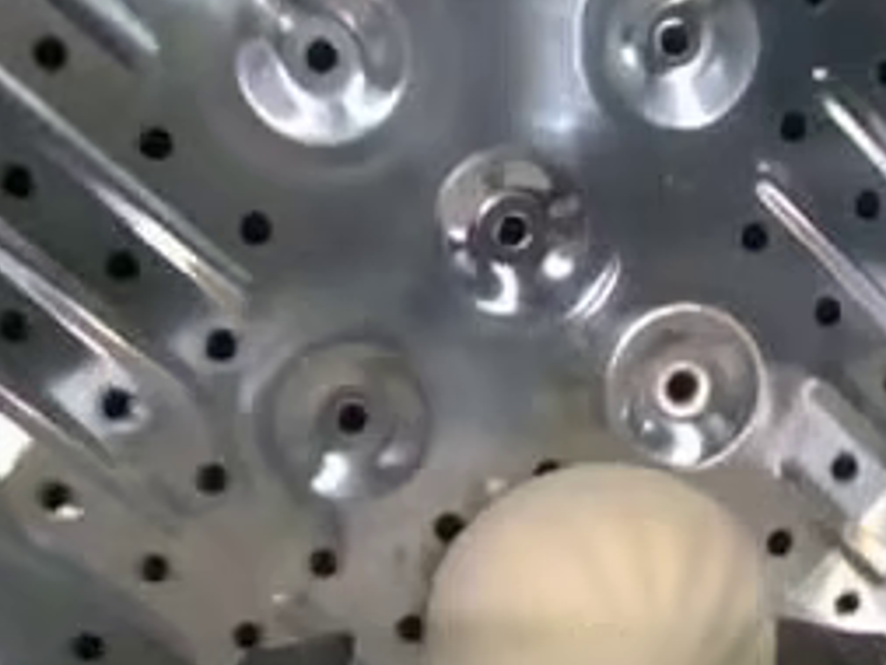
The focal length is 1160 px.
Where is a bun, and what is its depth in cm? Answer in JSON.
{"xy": [600, 617], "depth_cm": 23.7}
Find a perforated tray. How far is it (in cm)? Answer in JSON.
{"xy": [117, 197], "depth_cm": 22.3}
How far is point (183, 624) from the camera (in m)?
0.24
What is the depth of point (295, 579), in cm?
24.7
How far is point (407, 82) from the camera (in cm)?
22.9
